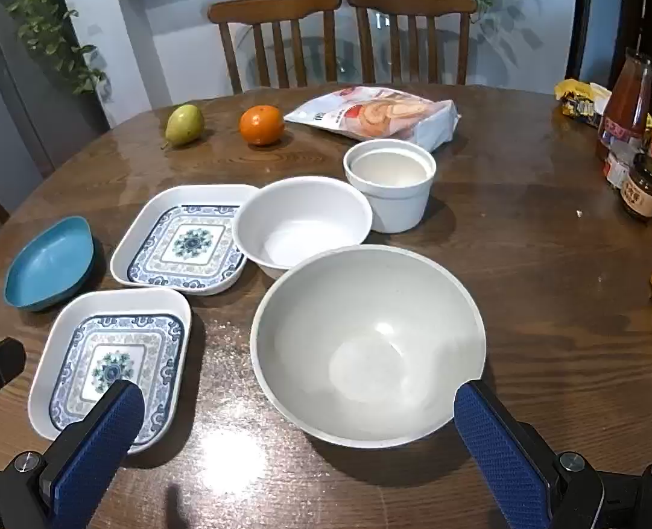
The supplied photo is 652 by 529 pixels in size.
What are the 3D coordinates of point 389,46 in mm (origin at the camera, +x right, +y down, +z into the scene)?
(239, -786, 1164)

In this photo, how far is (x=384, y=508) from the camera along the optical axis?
19.2cm

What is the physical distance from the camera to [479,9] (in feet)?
3.525

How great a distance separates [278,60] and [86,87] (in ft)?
2.418

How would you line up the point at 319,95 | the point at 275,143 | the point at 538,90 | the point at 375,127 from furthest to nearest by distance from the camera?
1. the point at 538,90
2. the point at 319,95
3. the point at 275,143
4. the point at 375,127

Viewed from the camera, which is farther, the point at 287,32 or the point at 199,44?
the point at 199,44

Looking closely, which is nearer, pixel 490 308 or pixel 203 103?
pixel 490 308

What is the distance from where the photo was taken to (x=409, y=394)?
0.773 ft

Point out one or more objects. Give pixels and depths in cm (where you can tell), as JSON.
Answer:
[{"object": "large white bowl", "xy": [367, 345], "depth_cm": 26.4}, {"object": "small white cup-bowl", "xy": [391, 182]}, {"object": "blue dish", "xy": [50, 264], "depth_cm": 35.8}, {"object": "medium white bowl", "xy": [304, 228], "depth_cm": 35.5}]

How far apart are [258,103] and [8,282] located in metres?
0.485

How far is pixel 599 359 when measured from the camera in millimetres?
242

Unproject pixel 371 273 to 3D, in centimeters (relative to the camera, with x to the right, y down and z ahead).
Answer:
(3.3, 0.7, 26.5)

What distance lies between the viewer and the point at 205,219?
38.3 cm

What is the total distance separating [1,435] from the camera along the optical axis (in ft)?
0.701

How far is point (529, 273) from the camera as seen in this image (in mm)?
309

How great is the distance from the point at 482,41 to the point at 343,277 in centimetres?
143.6

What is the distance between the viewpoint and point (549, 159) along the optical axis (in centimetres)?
44.0

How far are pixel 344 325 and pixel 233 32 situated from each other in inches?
52.29
